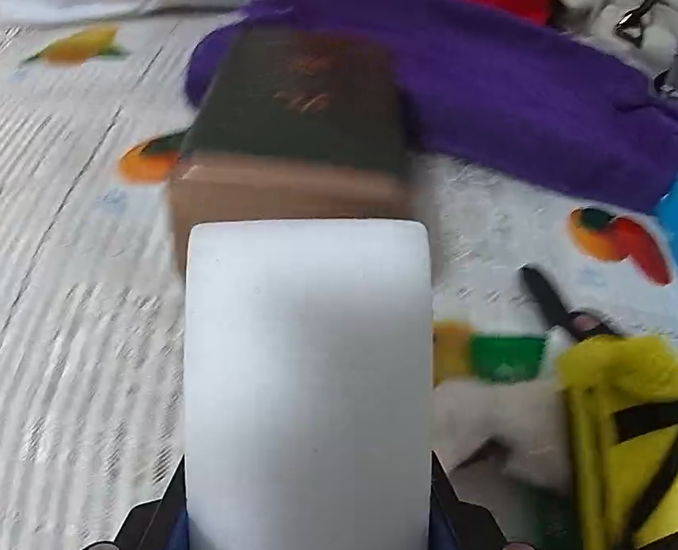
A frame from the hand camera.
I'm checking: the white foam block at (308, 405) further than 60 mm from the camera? yes
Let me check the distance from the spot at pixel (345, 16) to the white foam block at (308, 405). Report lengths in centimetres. Approximately 36.1 cm.
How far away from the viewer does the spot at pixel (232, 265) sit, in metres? Somewhere near 0.098 m.
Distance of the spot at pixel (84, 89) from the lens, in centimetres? About 26.5 cm.
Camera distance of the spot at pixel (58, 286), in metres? It's about 0.177 m away.
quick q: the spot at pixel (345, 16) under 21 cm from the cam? no
